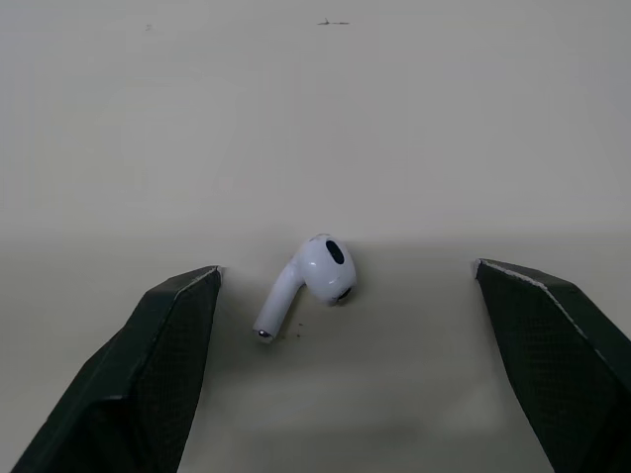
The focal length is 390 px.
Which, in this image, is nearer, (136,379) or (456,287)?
(136,379)

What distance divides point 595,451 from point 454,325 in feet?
0.129

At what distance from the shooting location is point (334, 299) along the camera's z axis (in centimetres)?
9.2

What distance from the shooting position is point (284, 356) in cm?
9.4

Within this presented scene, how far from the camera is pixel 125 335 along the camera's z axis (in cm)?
6.4

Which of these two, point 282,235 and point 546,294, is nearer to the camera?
point 546,294

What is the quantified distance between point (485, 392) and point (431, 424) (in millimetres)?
16

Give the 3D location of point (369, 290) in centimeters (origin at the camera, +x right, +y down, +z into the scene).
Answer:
(1.4, 1.4, 10.0)

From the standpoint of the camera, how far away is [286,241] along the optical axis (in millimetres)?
104

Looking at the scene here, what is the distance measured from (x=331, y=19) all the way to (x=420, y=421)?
13.2 cm

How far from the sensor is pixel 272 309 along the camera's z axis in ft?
0.307

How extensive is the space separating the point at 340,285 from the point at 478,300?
0.127 ft

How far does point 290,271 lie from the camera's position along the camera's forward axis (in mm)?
96

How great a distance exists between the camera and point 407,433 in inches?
3.46

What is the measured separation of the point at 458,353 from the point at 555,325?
0.031 meters

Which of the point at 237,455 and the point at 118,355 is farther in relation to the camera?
the point at 237,455

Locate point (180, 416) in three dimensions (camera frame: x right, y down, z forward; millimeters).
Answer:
(-26, 34, 72)

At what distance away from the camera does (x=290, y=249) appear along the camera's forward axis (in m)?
0.103

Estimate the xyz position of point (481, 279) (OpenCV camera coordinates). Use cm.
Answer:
(4.0, 1.0, 9.1)

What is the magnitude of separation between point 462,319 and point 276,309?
0.156 ft

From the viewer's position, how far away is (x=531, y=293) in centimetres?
7.6
